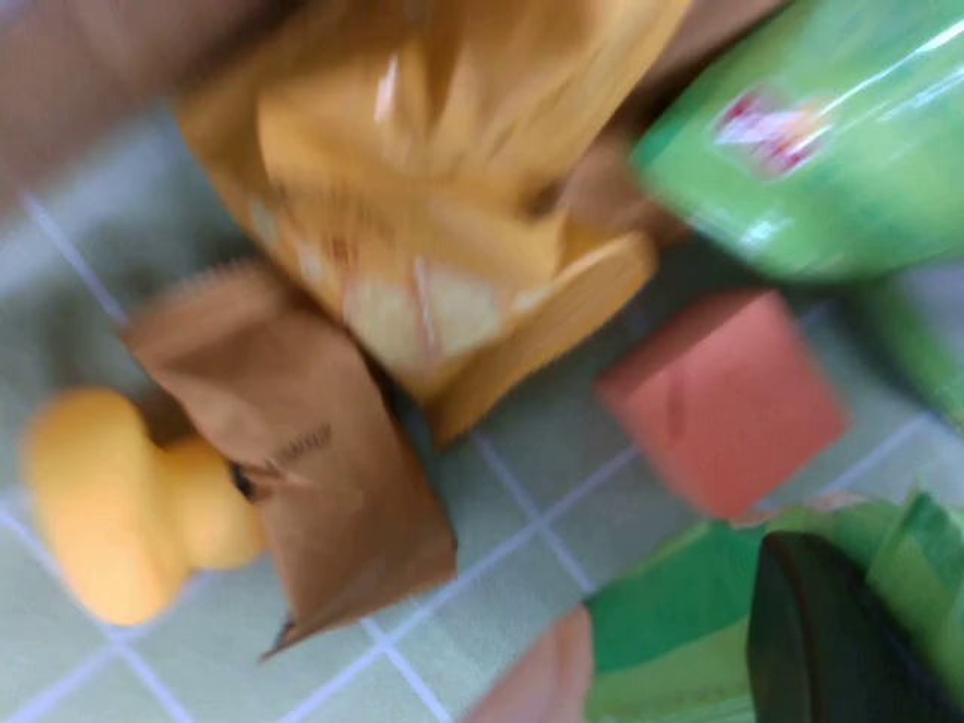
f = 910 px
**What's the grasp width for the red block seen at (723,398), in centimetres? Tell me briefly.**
The red block seen at (723,398) measures 4.4 cm across.

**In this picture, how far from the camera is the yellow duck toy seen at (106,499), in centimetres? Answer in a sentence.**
From the viewpoint of this photo, the yellow duck toy seen at (106,499) is 18.7 cm away.

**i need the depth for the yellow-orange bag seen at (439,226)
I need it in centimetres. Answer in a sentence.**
The yellow-orange bag seen at (439,226) lies at roughly 18.0 cm from the camera.

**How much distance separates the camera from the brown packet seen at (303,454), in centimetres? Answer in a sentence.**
The brown packet seen at (303,454) is at a depth of 19.1 cm.

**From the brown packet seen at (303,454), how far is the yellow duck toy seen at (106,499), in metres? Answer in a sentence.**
The distance separating the brown packet seen at (303,454) and the yellow duck toy seen at (106,499) is roughly 0.040 m.

